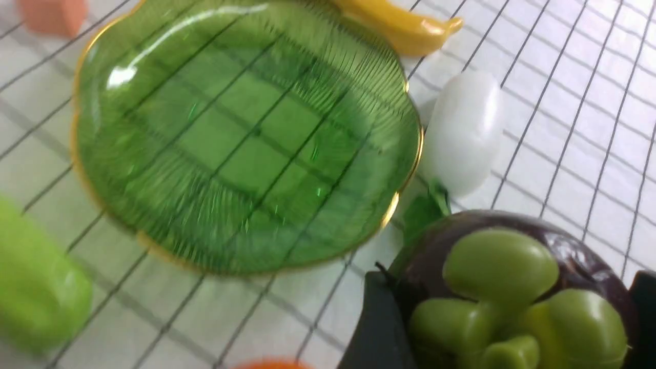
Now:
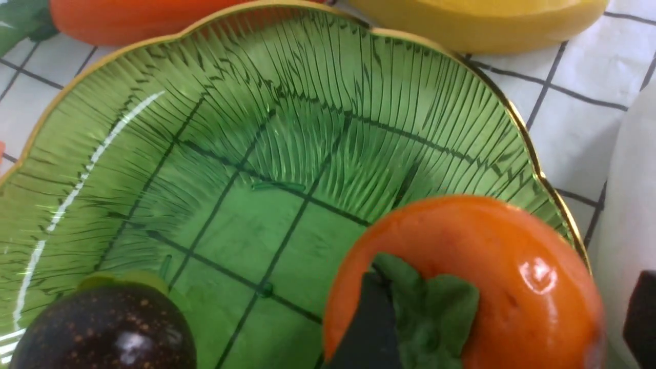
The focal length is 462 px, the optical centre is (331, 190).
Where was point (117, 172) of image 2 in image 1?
[172, 48]
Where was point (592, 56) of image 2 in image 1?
[433, 67]
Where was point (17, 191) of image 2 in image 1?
[123, 32]
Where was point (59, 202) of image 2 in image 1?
[140, 50]
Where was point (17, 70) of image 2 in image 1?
out of view
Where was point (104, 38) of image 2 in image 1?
out of view
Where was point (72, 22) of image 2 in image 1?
out of view
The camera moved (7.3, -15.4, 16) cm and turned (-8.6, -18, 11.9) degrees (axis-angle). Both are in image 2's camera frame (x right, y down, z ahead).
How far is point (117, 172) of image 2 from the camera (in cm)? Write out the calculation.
In image 1: (172, 48)
Lens distortion: small
Without the rotation = (172, 48) rotated by (8.6, 18, -11.9) degrees = (286, 2)
Disparity in y = 2 - 172 = -170 px
Pixels from centre = 2 - 190 = -188 px
Depth = (focal length × move down - pixels from centre × move ahead) / disparity = (462 × (-15.4) - (-188) × 16) / (-170) = (-7114.8 - (-3008)) / (-170) = -4106.8 / (-170) = 24.2 cm
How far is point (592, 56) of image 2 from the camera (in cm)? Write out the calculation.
In image 1: (433, 67)
Lens distortion: small
Without the rotation = (433, 67) rotated by (8.6, 18, -11.9) degrees = (571, -72)
Disparity in y = -72 - 56 = -128 px
Pixels from centre = -72 - 190 = -262 px
Depth = (focal length × move down - pixels from centre × move ahead) / disparity = (462 × (-15.4) - (-262) × 16) / (-128) = (-7114.8 - (-4192)) / (-128) = -2922.8 / (-128) = 22.8 cm
